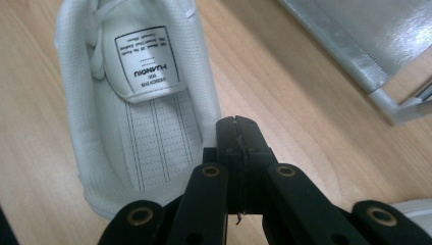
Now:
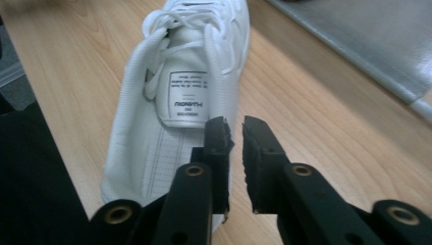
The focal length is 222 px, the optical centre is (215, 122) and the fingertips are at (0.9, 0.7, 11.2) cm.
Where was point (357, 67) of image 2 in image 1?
[321, 46]
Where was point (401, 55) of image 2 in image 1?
[371, 36]
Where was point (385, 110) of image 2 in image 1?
[344, 99]
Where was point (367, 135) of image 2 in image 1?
[320, 126]
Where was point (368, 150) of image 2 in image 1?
[319, 143]
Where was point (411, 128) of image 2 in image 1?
[365, 119]
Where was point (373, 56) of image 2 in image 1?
[340, 34]
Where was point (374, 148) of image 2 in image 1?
[325, 141]
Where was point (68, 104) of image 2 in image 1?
out of view
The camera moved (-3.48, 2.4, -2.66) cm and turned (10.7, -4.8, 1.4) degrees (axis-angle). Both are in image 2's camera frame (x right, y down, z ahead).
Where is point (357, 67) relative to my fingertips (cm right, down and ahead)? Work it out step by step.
Match in image 1: (321, 46)
Lens distortion: small
Without the rotation = (321, 46) rotated by (-10.7, 4.8, -1.4) degrees = (338, 85)
Parallax in x = 338 − 357 = -19 px
Pixels from centre = 338 − 215 = 123 px
Depth = (focal length × move right − pixels from centre × move ahead) / parallax = (222 × (-3.48) − 123 × (-2.66)) / (-19) = (-772.56 − (-327.18)) / (-19) = -445.38 / (-19) = 23.4 cm
Right of the camera = (x − centre x) × depth / focal length = (357 − 215) × 23.4 / 222 = 15.0 cm
Down from the camera = (y − centre y) × depth / focal length = (67 − 122) × 23.4 / 222 = -5.8 cm
Offset = (right, down, depth) − fingertips = (15.0, -5.8, 23.4) − (0.9, 0.7, 11.2) = (14.1, -6.5, 12.2) cm
Would the fingertips close on that exact spot? no
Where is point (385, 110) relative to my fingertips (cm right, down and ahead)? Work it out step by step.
Match in image 1: (344, 99)
Lens distortion: small
Without the rotation = (344, 99) rotated by (-10.7, 4.8, -1.4) degrees = (370, 137)
Parallax in y = 137 − 110 = 27 px
Pixels from centre = 137 − 122 = 15 px
Depth = (focal length × move down − pixels from centre × move ahead) / parallax = (222 × 2.4 − 15 × (-2.66)) / 27 = (532.8 − (-39.9)) / 27 = 572.7 / 27 = 21.2 cm
Right of the camera ≈ 16.4 cm
Down from the camera ≈ -1.1 cm
Offset = (right, down, depth) − fingertips = (16.4, -1.1, 21.2) − (0.9, 0.7, 11.2) = (15.5, -1.8, 10.0) cm
Would the fingertips close on that exact spot? no
